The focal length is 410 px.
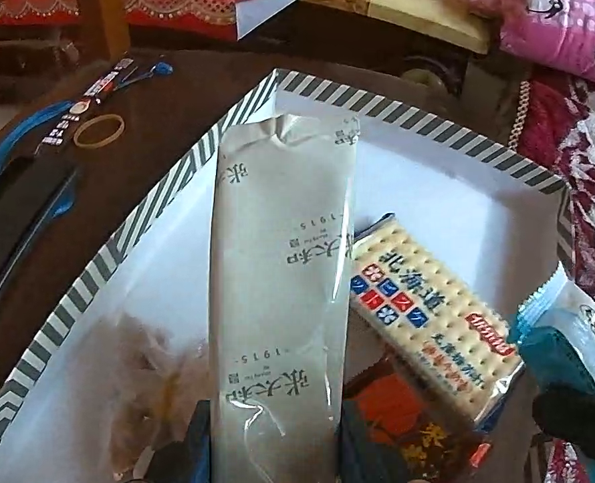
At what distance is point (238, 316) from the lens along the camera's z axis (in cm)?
10.5

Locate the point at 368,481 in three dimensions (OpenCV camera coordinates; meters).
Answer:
(0.016, 0.051, 0.076)

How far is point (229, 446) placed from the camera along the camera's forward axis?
92 mm

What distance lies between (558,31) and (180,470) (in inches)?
21.25

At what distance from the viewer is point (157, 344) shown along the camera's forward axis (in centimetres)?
15.6

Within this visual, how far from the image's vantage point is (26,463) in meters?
0.14

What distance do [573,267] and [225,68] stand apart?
31.9 cm

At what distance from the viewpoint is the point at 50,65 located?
784 mm

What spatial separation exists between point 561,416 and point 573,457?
0.13 meters

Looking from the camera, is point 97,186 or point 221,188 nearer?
point 221,188

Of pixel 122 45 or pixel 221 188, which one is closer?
pixel 221 188

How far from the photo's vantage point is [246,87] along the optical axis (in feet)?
1.09

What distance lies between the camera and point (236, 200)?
0.12 metres

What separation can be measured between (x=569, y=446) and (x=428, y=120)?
9.00 inches

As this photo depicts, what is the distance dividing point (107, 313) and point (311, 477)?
5.73 inches

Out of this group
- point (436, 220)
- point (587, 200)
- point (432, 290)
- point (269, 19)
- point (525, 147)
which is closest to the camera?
point (432, 290)

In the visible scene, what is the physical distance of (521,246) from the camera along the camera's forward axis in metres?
0.25

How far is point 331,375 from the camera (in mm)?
102

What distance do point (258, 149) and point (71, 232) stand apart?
171 millimetres

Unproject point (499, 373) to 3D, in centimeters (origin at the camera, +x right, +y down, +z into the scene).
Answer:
(9.7, 5.9, 17.1)

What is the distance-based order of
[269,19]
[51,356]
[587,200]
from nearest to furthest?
[51,356], [587,200], [269,19]

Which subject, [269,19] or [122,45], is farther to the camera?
[269,19]

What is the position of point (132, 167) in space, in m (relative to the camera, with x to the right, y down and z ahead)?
(-0.114, -0.055, 0.270)
